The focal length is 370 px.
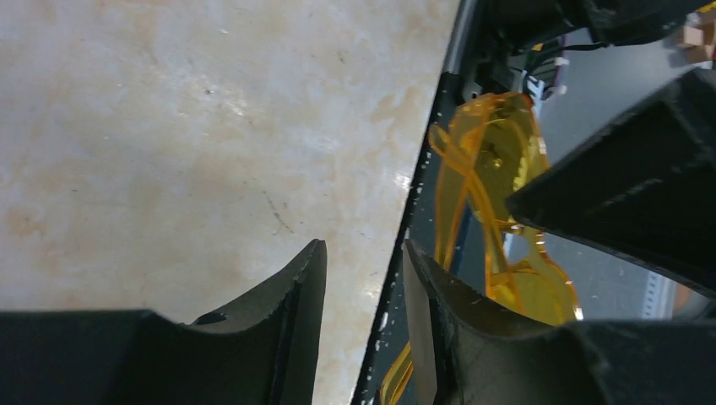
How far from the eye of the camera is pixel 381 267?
0.897 ft

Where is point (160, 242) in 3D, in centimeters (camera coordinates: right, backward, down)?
(-10.7, -19.2, 2.1)

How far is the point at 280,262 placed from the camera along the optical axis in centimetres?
22.9

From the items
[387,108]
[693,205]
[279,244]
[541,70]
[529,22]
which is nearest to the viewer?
[693,205]

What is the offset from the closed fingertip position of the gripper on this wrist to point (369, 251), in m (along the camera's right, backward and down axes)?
(0.004, -0.118, 0.017)

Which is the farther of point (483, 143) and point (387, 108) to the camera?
point (387, 108)

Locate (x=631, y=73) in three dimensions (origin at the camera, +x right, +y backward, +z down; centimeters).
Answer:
(36.5, -49.1, -17.5)

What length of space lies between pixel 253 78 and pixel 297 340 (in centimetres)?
17.6

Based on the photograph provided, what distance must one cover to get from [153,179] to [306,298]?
13.7cm

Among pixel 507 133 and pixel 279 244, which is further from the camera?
pixel 279 244

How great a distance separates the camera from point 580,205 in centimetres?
14.3

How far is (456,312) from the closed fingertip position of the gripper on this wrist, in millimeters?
76

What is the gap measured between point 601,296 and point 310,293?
1.538 ft

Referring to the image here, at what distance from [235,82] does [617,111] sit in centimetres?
48.4

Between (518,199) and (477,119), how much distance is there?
0.04 metres

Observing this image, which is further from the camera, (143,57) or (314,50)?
(314,50)

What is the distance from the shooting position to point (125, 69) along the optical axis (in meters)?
0.18

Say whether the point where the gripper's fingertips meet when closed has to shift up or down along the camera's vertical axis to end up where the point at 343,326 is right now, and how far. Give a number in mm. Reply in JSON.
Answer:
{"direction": "down", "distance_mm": 68}

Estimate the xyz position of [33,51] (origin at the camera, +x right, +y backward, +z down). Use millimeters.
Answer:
(-148, -162, -68)

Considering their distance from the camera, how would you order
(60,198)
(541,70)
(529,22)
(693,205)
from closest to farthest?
(693,205) → (60,198) → (529,22) → (541,70)

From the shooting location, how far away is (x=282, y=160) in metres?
0.23

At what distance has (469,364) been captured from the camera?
0.182ft

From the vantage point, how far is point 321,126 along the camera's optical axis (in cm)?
24.2

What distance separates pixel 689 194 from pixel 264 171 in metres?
0.20

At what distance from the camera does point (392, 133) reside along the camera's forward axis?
0.901 ft

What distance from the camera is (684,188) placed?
0.12 meters

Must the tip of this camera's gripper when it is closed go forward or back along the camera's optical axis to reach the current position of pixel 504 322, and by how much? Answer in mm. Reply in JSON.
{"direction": "back", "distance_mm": 81}
